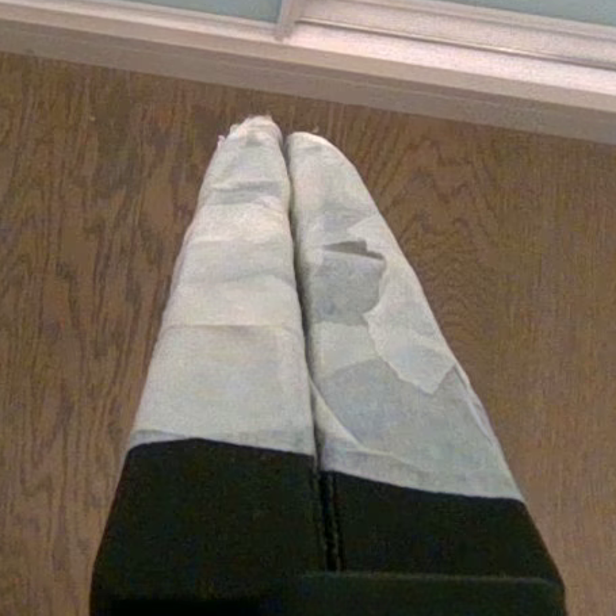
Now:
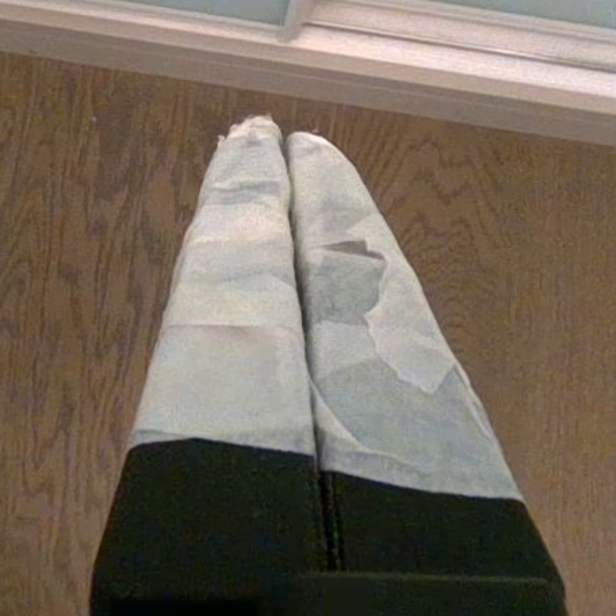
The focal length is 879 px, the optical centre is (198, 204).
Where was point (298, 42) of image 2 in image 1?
[294, 40]
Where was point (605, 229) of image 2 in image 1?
[605, 227]
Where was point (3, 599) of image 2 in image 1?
[2, 598]
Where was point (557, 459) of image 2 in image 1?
[556, 458]
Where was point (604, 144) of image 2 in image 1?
[604, 141]
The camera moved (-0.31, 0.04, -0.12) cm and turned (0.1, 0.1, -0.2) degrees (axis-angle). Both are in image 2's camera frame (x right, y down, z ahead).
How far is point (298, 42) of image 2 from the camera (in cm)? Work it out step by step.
Same point in image 1: (294, 40)
Lens distortion: small
With the camera's turn undone = (294, 40) rotated by (-0.1, -0.1, 0.2) degrees = (293, 42)
Parallax in x = 293 − 298 = -5 px, too small to triangulate
Estimated depth ≈ 68.2 cm
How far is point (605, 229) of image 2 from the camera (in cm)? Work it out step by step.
Same point in image 1: (605, 227)
Lens distortion: small
With the camera's turn undone = (605, 227) rotated by (-0.1, -0.1, 0.2) degrees = (603, 230)
Parallax in x = 603 − 605 = -2 px, too small to triangulate
Estimated depth ≈ 71.6 cm
